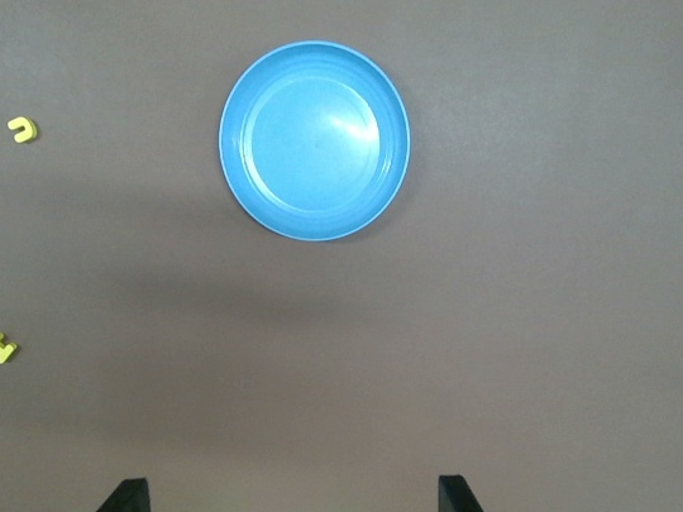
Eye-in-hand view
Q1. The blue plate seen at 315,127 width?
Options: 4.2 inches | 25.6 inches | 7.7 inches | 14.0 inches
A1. 7.7 inches

